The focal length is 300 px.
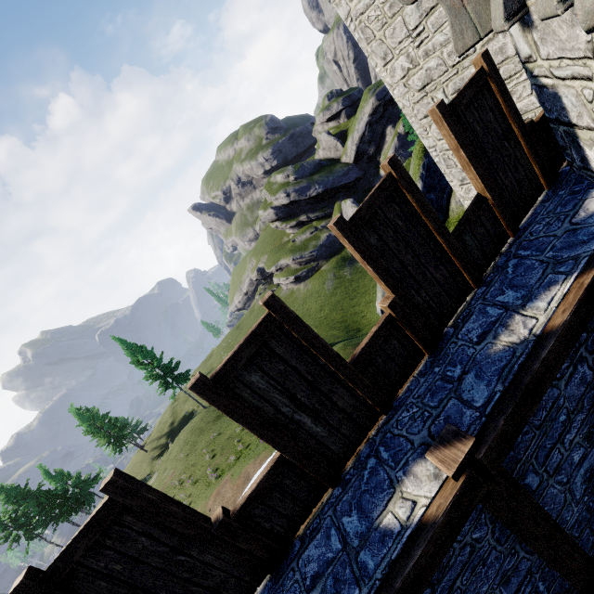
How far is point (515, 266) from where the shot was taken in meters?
3.68

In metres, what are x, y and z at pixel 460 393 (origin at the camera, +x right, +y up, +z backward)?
(1.69, -1.00, -3.06)

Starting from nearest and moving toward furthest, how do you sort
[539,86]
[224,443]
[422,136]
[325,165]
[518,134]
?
[539,86] → [518,134] → [422,136] → [224,443] → [325,165]

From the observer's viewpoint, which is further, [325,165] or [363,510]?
[325,165]

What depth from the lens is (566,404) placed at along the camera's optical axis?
10.5 feet

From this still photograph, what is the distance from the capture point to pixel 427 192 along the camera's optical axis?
1084cm

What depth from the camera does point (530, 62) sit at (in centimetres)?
336

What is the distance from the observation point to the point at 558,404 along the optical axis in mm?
3152

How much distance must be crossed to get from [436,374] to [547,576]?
8.58ft

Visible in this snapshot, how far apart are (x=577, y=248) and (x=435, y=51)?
210 inches

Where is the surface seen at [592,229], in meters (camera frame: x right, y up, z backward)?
(3.26, 0.74, -3.28)

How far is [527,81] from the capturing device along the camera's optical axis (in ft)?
18.0

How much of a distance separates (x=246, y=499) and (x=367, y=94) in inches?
1934

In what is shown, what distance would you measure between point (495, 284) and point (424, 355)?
126 centimetres

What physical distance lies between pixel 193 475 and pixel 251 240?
5751 centimetres

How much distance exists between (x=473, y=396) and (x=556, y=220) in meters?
2.58

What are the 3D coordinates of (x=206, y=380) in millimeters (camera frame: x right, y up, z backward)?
(-831, -763, -2729)

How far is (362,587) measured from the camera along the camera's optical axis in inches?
98.9

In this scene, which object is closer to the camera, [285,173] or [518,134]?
[518,134]

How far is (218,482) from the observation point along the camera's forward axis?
23.8m

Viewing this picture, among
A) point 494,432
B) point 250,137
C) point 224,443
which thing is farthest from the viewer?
point 250,137

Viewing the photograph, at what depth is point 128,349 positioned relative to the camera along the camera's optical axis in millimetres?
37219

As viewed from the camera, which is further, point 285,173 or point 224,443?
point 285,173
